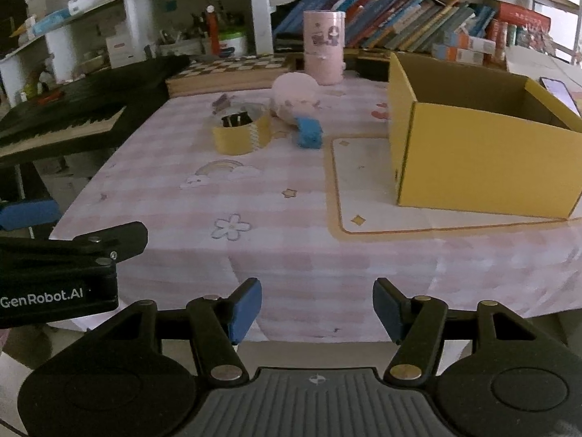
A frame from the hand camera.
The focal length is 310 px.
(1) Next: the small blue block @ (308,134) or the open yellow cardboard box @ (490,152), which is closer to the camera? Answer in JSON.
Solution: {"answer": "open yellow cardboard box"}
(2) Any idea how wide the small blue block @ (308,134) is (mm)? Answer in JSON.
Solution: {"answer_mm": 34}
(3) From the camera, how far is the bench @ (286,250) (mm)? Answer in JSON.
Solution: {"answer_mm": 274}
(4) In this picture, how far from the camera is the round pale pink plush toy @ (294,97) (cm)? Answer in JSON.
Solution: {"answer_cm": 41.5}
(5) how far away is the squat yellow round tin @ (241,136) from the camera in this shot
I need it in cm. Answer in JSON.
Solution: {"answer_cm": 38.5}
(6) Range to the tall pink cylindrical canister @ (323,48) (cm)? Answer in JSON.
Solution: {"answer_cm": 55.7}
